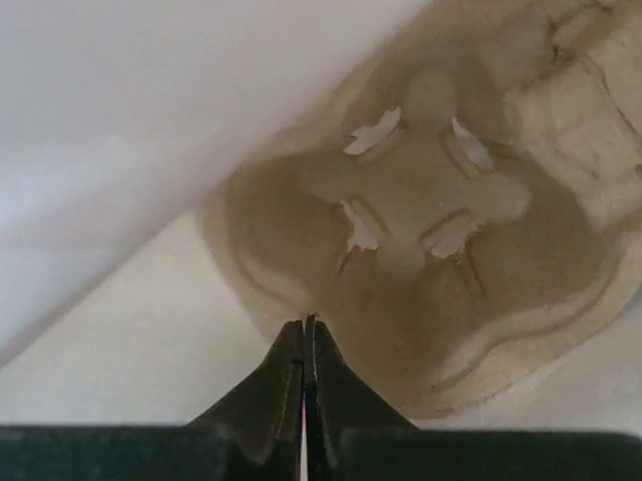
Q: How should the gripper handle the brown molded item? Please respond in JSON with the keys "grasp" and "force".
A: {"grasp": "pinch the outer rim", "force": "gentle, to avoid crushing or tearing it"}
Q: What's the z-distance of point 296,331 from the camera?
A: 5.1 inches.
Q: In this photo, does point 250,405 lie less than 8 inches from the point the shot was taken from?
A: Yes.
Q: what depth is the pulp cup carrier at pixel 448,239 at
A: 7.2 inches.
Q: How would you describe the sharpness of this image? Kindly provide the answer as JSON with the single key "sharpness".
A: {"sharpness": "somewhat soft and blurry"}
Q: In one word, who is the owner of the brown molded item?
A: Unknown
